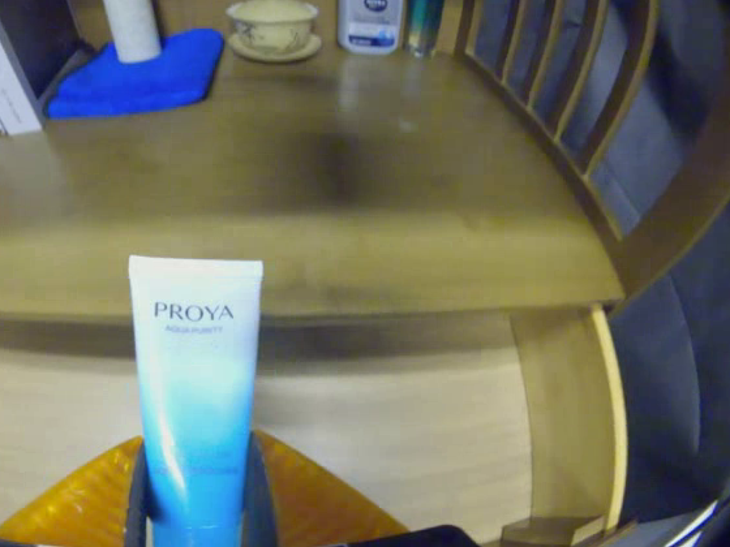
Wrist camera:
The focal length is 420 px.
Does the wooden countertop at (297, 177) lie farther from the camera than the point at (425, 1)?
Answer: no
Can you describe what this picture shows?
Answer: A gripper holds a cosmetic tube over an open wooden drawer, with a few items standing on the wooden surface above it.
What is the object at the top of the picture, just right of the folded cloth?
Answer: A small cream-coloured cup on a saucer
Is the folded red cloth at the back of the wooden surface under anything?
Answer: The cloth is blue, not red, and a white cylindrical item stands on it.
